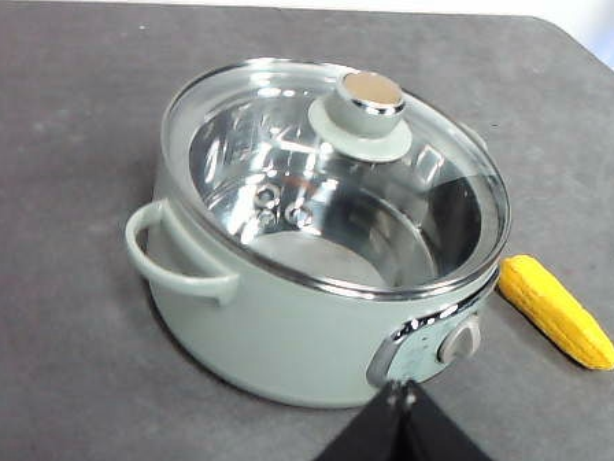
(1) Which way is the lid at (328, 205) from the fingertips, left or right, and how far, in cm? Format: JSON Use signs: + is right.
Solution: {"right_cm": -6.1}
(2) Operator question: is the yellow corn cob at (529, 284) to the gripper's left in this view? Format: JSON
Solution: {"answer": false}
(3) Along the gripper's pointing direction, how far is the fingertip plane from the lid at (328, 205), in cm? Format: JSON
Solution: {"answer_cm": 39.8}
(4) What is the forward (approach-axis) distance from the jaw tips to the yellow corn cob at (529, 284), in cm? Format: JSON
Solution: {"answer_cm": 40.2}
